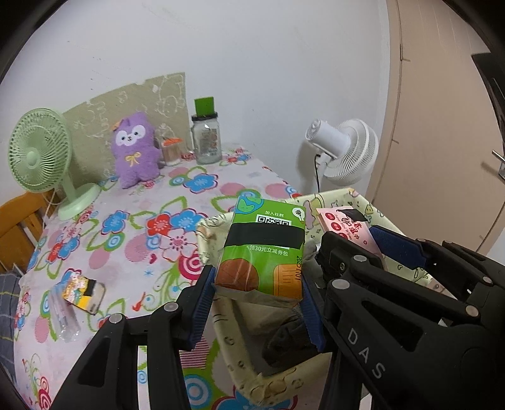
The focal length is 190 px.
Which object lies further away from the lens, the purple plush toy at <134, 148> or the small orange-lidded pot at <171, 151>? the small orange-lidded pot
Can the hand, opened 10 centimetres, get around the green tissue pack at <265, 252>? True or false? true
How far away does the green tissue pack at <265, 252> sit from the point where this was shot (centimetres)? roughly 11.2 centimetres
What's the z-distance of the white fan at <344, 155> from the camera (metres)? roughly 0.639 metres
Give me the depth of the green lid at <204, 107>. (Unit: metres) roughly 0.427 metres
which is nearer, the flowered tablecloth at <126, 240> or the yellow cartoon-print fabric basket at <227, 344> the yellow cartoon-print fabric basket
